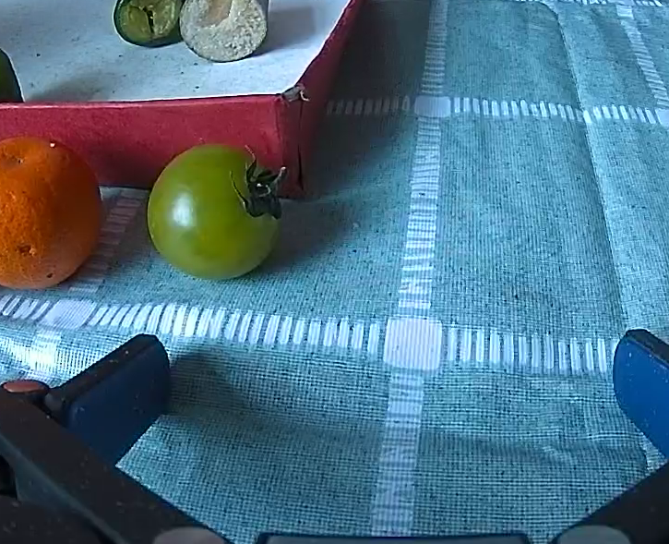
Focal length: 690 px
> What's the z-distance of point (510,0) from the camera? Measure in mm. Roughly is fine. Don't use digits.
two hundred ninety-eight millimetres
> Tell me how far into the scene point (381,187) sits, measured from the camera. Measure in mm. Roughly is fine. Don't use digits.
two hundred six millimetres
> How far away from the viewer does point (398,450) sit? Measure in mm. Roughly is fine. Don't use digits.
one hundred forty-five millimetres
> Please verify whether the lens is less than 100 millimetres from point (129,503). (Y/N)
Y
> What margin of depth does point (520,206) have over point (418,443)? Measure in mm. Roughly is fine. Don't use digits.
fifty millimetres
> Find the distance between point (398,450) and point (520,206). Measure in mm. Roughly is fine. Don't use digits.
eighty-six millimetres
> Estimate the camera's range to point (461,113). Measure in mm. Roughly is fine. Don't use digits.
two hundred thirty-one millimetres
